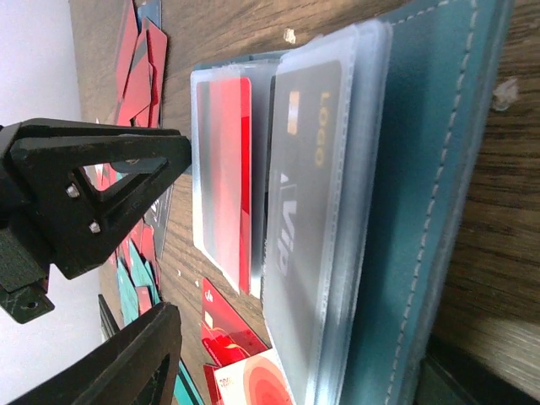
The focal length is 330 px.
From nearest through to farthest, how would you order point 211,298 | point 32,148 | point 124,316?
1. point 32,148
2. point 211,298
3. point 124,316

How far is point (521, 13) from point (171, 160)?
0.153 metres

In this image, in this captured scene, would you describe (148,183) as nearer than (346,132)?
No

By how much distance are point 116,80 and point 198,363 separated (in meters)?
0.274

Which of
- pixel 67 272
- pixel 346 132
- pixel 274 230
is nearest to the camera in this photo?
pixel 346 132

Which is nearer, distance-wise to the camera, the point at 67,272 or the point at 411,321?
the point at 411,321

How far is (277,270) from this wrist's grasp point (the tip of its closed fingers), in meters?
0.016

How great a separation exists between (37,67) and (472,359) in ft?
2.407

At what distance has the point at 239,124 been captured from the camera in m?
0.116

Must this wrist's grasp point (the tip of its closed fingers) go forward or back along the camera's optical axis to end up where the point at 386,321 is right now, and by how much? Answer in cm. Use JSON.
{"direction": "back", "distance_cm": 2.6}

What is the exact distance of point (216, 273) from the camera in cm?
19.6

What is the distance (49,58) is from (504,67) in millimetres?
720

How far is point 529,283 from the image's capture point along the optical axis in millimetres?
69

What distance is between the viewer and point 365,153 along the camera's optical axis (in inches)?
2.44

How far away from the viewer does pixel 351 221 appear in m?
0.066

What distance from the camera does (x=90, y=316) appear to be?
2.316 ft

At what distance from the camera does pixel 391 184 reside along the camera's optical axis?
6.6 centimetres

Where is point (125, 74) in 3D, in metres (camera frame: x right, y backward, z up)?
(-0.131, -0.299, 0.117)

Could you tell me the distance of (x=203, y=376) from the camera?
0.237 m

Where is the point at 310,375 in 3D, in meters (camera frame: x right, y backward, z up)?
(0.011, -0.081, -0.043)

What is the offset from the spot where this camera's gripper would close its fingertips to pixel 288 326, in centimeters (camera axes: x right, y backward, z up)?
(0.4, 0.0, -0.2)

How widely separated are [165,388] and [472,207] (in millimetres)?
90

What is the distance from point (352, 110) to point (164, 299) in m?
0.276

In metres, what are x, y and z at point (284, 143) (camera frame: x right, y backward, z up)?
(0.005, -0.094, 0.017)

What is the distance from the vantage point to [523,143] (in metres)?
0.067

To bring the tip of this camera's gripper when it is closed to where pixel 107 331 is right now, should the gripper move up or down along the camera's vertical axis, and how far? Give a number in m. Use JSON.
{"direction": "down", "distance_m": 0.218}

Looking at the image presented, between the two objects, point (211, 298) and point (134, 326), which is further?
point (211, 298)
